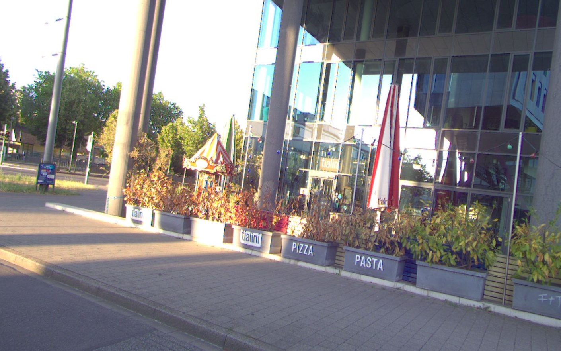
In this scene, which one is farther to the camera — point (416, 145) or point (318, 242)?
point (416, 145)

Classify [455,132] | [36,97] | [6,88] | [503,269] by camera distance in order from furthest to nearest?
[36,97] → [6,88] → [455,132] → [503,269]

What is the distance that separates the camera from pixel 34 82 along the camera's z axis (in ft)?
223

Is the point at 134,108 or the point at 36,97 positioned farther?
the point at 36,97

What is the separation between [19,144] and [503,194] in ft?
279

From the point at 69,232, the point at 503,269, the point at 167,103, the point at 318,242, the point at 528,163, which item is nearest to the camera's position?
the point at 503,269

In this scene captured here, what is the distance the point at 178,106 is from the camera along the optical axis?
7962 cm

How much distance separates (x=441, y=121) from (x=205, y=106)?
2171 cm

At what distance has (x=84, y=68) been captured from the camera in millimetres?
71410

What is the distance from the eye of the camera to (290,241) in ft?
24.3

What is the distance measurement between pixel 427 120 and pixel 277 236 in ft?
31.1

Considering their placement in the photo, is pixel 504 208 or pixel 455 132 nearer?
pixel 504 208

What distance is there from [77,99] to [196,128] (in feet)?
123

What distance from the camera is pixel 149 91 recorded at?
14093mm

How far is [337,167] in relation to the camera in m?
17.1

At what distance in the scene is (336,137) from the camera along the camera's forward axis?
55.4 ft

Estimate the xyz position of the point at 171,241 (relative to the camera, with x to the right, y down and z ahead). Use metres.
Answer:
(-2.36, 1.38, 8.67)

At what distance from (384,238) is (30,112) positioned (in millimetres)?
71033

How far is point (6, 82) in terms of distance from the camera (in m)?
54.1

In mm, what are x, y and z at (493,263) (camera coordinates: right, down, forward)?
(3278, 1301, 5772)

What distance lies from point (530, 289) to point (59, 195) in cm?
1805

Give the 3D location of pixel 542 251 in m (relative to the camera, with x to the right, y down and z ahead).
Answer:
(3.70, 1.03, 5.26)

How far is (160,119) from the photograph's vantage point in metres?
74.0
